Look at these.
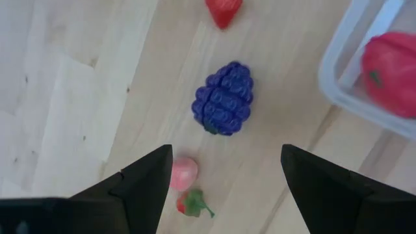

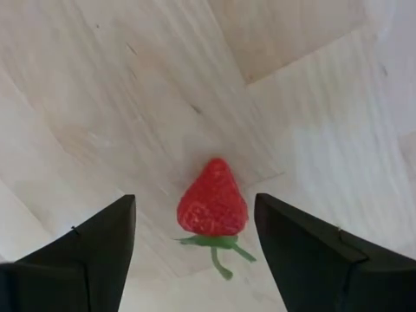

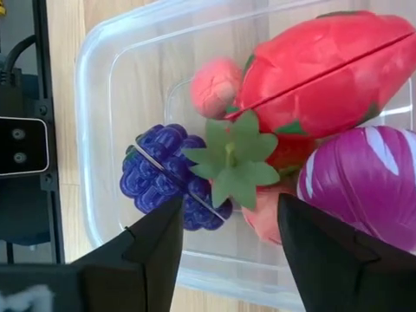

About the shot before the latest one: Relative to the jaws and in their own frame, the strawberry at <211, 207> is 1.0 cm to the right, 1.0 cm down and 1.6 cm forward.
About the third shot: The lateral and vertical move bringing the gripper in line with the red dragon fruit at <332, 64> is 3.4 cm to the right and 5.2 cm up.
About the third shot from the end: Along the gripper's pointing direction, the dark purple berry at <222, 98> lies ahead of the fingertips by 6.1 cm.
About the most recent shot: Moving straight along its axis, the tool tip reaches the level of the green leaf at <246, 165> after 1.1 cm.
